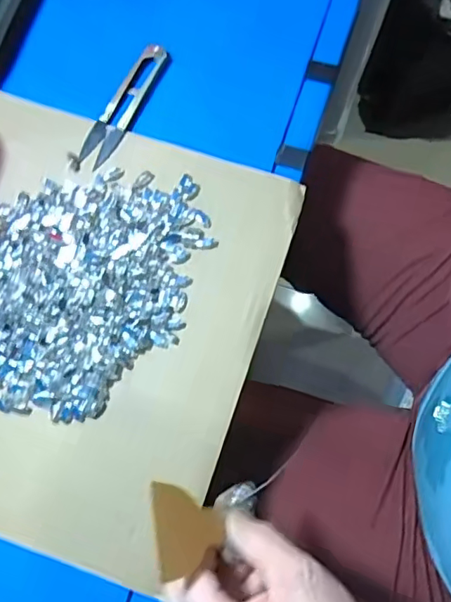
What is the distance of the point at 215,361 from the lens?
37.2 centimetres

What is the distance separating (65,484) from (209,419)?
0.104 meters

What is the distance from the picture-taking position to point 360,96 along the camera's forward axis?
100.8 centimetres

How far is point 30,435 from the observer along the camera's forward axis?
361mm

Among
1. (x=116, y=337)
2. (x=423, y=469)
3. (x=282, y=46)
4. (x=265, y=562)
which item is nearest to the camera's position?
(x=265, y=562)

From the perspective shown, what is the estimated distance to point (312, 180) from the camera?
46.8 cm

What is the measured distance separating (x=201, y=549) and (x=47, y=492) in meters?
0.130

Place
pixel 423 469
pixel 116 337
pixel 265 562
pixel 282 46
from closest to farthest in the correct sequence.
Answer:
1. pixel 265 562
2. pixel 116 337
3. pixel 423 469
4. pixel 282 46

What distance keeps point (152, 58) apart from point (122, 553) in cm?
34.7

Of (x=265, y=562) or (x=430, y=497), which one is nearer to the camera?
(x=265, y=562)

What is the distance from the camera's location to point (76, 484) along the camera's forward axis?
13.99 inches

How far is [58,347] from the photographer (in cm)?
35.9

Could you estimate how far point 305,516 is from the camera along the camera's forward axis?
42.0 cm

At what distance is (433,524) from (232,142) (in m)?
0.473

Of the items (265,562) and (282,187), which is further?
(282,187)

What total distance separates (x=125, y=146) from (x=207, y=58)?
0.262m

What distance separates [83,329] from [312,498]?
0.224m

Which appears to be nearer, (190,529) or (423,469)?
(190,529)

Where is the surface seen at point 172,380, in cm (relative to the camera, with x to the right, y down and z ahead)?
(-3.6, 5.4, 36.7)

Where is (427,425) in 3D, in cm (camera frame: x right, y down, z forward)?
(15.2, 9.3, 40.1)

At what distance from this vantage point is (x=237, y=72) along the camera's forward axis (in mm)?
606

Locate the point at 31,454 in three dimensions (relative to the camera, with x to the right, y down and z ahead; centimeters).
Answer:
(-12.9, 10.3, 35.9)

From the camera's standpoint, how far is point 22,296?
0.351 meters
